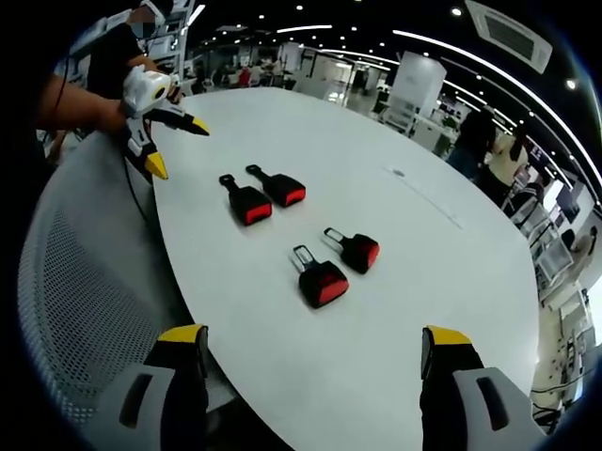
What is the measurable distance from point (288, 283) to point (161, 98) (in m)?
0.387

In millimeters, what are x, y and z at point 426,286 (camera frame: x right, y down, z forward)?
(205, 90, 292)

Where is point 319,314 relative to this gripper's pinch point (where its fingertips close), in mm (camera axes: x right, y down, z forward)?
(11, 39, 111)

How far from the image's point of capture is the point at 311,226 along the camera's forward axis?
13.21 inches

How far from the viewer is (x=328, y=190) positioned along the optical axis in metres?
0.417

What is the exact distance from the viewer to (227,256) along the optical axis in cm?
26.8

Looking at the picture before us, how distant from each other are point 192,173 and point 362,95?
5.474 metres

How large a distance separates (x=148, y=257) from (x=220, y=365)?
0.657 ft

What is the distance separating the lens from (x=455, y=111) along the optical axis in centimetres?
305.1

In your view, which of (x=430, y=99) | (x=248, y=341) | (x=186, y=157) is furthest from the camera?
(x=430, y=99)

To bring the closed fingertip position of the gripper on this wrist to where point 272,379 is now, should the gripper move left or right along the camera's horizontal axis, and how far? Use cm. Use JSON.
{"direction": "left", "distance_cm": 4.2}

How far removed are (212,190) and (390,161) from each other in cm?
56.7

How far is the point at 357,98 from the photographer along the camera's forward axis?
13.300 ft

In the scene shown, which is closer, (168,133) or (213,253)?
(213,253)

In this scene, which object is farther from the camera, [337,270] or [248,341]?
[337,270]

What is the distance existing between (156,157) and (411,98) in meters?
4.503

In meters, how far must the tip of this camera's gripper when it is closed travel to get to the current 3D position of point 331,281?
0.115

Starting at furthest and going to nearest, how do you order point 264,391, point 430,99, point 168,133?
point 430,99 → point 168,133 → point 264,391

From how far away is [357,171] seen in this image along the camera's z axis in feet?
1.657

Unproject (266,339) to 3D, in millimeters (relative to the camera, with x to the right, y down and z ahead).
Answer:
(-47, 121, 203)

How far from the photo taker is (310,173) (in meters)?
0.452

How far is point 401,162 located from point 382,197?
0.311 m

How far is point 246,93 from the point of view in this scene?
3.757 ft

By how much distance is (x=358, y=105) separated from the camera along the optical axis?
3752mm

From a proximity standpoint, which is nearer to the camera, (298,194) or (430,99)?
(298,194)

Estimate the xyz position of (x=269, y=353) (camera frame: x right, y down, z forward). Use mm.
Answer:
(-42, 135, 193)

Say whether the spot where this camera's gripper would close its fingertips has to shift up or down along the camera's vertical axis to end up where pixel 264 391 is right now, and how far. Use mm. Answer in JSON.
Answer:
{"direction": "down", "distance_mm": 107}
